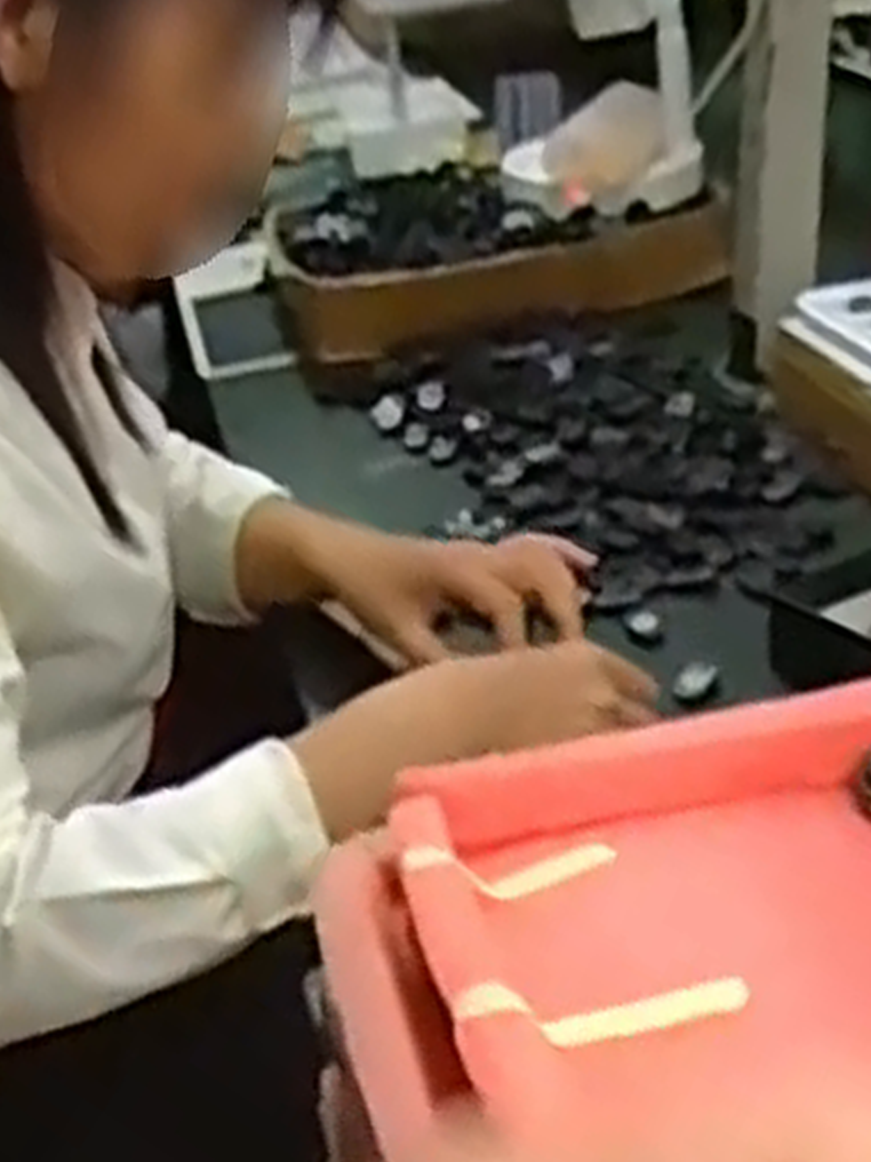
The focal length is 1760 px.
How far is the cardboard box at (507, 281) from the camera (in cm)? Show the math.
Opposite edges: (277, 305), (729, 263)
True span ≈ 37.8 cm
Span in pixels = sqrt((729 - 277)^2 + (305 - 263)^2) = 454 px
Depth = focal length * true span / span in pixels = 1760 * 37.8 / 454 = 146.5 cm
